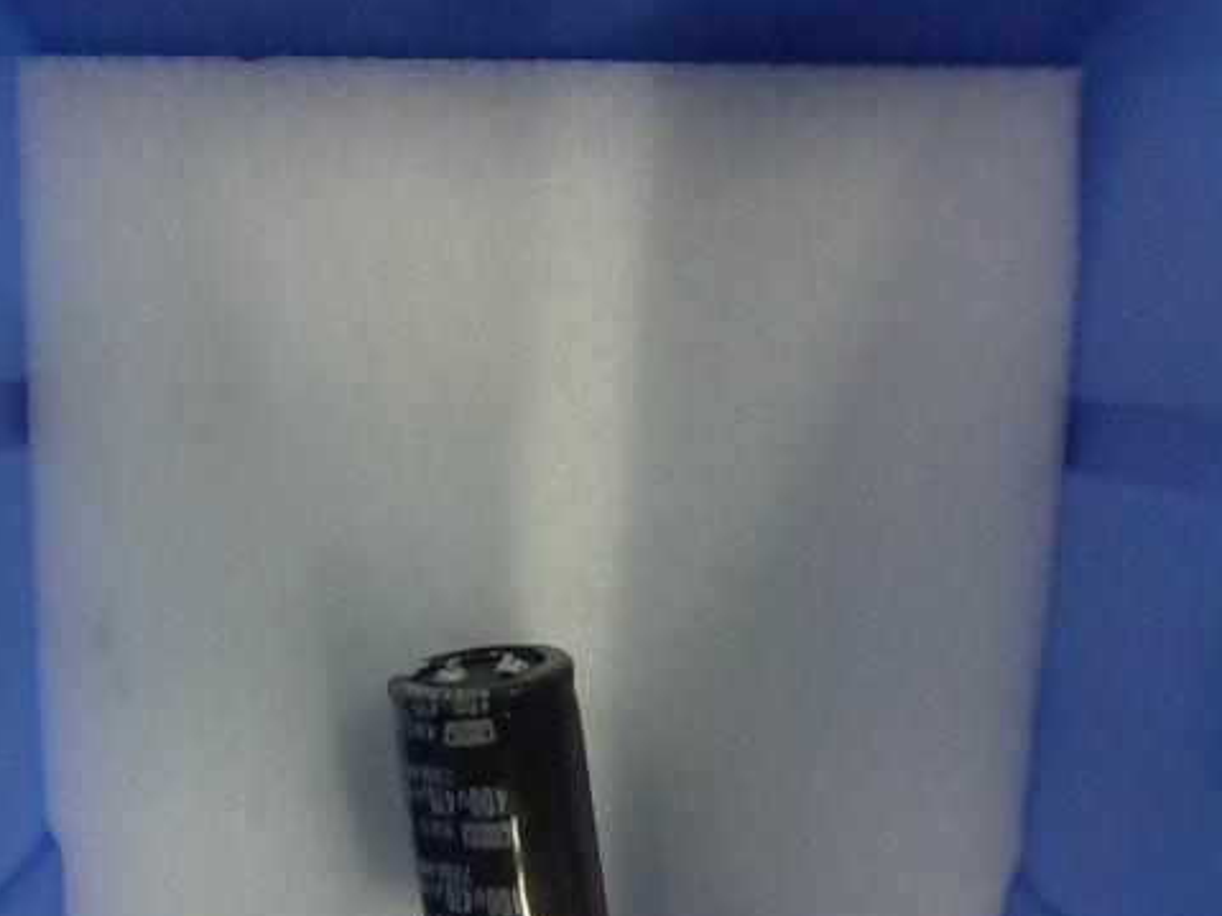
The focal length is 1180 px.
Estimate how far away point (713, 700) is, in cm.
21.0
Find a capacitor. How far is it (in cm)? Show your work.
Pixel: (488, 718)
Opposite edges: (411, 836), (590, 811)
Apparent size = √((590 − 411)² + (836 − 811)²) = 181 px
Actual size ≈ 3.0 cm
Distance = focal length × actual size / apparent size = 1180 × 3.0 / 181 = 19.6 cm
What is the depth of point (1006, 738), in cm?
20.8
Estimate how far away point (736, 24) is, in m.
0.183
